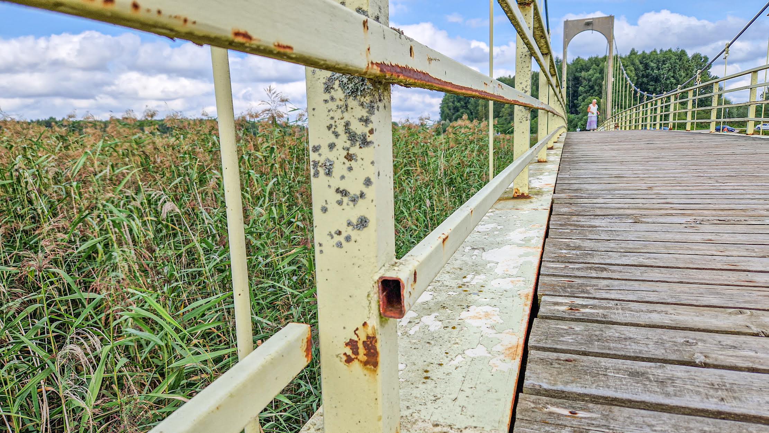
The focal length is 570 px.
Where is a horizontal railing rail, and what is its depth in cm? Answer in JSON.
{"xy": [444, 241], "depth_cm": 190.0}
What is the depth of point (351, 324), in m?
1.69
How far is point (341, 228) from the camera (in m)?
1.67
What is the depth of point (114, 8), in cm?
128.8
